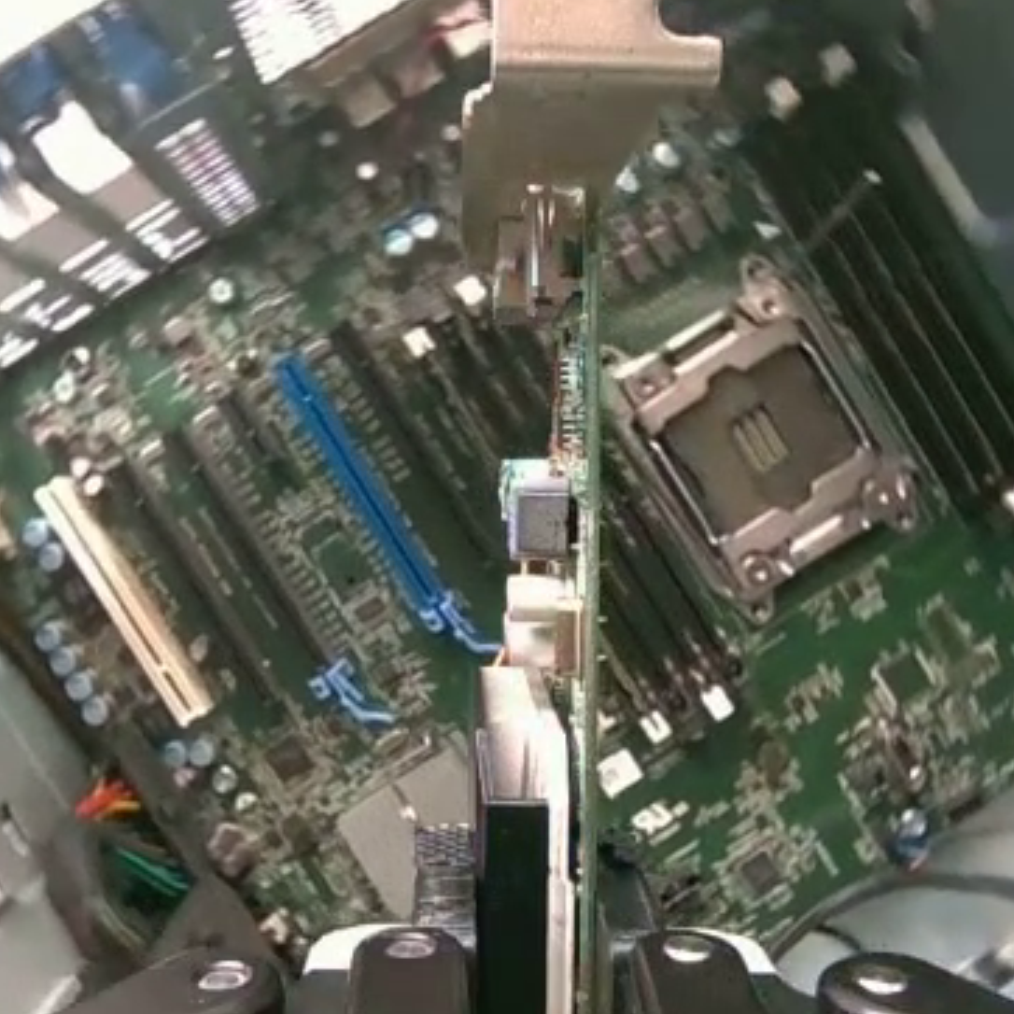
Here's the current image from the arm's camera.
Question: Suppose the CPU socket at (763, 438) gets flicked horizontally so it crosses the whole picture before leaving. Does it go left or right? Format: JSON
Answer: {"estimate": "left"}

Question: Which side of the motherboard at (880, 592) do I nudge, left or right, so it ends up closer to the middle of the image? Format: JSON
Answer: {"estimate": "right"}

